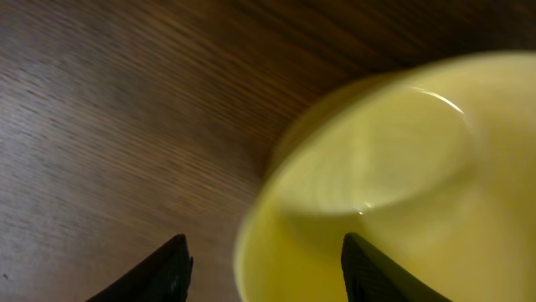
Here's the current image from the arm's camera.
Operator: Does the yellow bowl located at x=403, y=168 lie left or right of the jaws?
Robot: From what I can see, right.
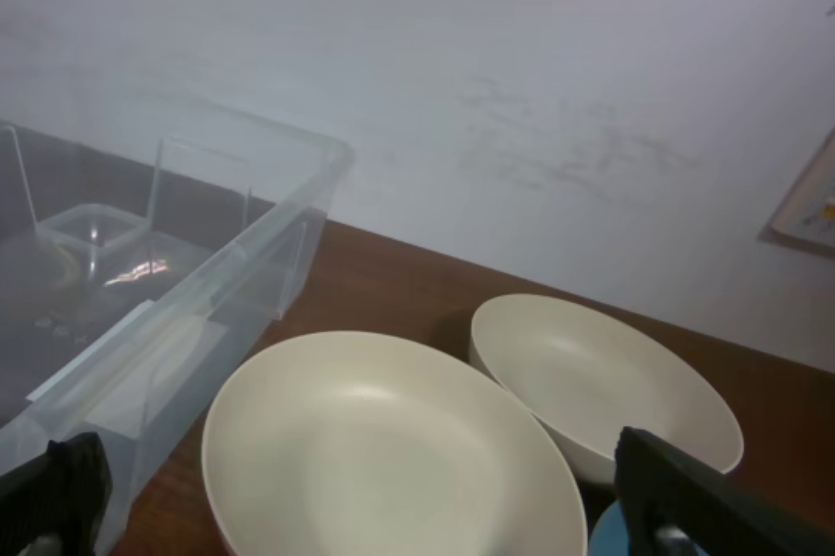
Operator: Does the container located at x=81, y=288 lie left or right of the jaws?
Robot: From what I can see, left.
